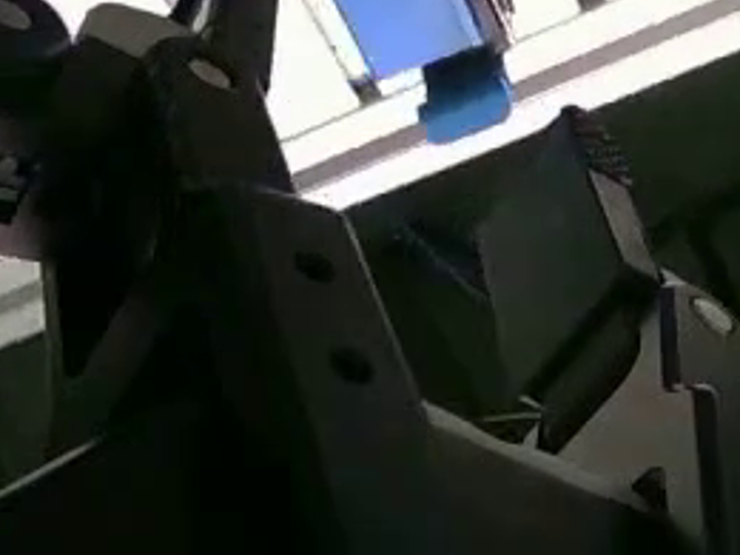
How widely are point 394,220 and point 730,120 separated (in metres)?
0.427

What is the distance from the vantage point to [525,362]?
0.449 feet

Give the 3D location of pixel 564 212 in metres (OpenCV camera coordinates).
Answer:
(0.024, -0.008, 0.143)

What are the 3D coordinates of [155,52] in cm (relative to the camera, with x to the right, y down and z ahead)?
(-2.2, -2.3, 11.4)

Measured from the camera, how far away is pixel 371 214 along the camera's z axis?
1418 millimetres

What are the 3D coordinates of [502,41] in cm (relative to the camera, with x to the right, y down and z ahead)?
(2.3, -4.1, 19.5)

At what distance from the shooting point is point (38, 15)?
0.107m

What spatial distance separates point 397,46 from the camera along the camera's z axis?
193 mm

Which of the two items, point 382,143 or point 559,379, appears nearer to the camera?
point 559,379

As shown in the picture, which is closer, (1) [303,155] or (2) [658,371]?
(2) [658,371]

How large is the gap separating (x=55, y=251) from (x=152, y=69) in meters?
0.020

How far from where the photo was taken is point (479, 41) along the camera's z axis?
19.1 centimetres

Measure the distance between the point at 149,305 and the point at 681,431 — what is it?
4.8 centimetres

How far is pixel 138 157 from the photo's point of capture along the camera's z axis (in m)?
0.108

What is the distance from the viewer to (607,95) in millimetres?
383

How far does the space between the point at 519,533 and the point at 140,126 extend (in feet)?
0.171

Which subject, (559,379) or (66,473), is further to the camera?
(559,379)

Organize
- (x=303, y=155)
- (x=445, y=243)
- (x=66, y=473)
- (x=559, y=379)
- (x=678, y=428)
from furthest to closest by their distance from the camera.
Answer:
(x=445, y=243), (x=303, y=155), (x=559, y=379), (x=678, y=428), (x=66, y=473)

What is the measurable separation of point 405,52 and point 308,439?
128 mm

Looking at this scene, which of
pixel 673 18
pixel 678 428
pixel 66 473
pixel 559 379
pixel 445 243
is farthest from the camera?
pixel 445 243

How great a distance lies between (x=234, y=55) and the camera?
0.413 ft

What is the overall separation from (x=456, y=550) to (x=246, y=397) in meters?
0.019

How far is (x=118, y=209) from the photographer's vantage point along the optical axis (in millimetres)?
110
